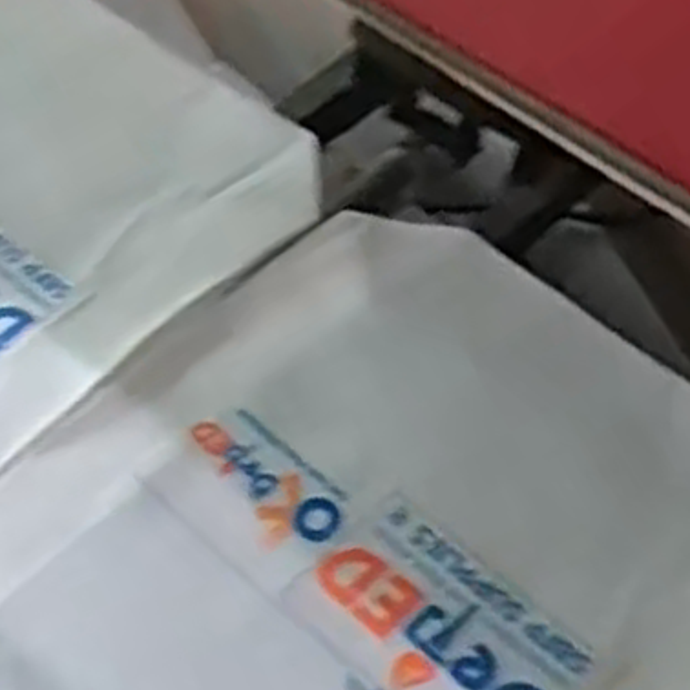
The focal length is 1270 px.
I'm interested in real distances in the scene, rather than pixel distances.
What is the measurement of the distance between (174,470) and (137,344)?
0.077m

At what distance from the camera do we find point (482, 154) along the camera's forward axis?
0.894m

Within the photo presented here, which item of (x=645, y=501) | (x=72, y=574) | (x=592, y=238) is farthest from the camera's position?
(x=592, y=238)

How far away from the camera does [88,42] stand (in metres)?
0.839

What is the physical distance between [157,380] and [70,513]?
8.7 cm

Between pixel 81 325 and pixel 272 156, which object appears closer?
pixel 81 325

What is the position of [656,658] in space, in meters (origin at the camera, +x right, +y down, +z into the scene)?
(0.145, 0.148, 0.610)

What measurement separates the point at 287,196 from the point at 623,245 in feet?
1.373

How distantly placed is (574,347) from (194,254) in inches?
8.48

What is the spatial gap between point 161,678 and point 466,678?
0.466 feet

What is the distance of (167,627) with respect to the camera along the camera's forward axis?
23.07 inches

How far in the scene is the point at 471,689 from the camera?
586 mm

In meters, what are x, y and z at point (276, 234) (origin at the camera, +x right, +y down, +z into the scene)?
(-0.040, -0.062, 0.731)

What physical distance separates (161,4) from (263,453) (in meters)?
0.526

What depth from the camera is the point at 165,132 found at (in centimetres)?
80.1

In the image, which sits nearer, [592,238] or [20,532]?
[20,532]

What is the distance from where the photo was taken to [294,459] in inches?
25.65

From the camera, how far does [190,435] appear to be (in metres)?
0.646

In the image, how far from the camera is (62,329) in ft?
2.196

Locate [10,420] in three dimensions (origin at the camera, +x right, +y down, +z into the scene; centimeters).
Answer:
(-17.1, 3.8, 63.3)

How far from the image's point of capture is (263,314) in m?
0.696

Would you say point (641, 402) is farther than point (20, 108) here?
No

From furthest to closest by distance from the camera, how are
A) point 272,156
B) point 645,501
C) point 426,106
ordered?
point 426,106 > point 272,156 > point 645,501
